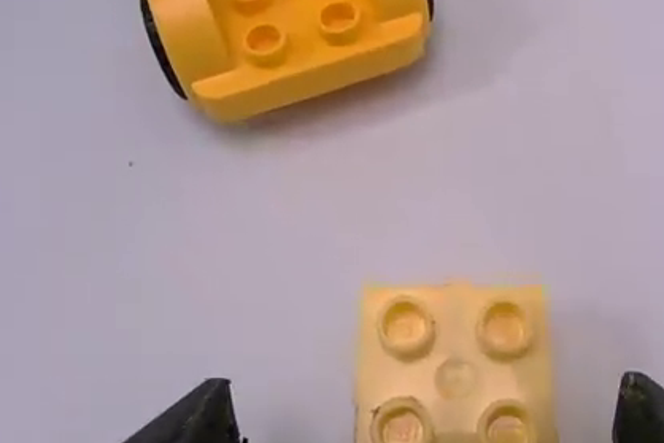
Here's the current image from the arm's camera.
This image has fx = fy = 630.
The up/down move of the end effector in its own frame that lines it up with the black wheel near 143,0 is 5.0 cm up.
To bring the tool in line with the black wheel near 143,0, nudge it left.
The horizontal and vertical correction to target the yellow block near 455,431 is 0.4 cm right and 0.0 cm down.
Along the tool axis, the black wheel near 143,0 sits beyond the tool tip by 6.4 cm.
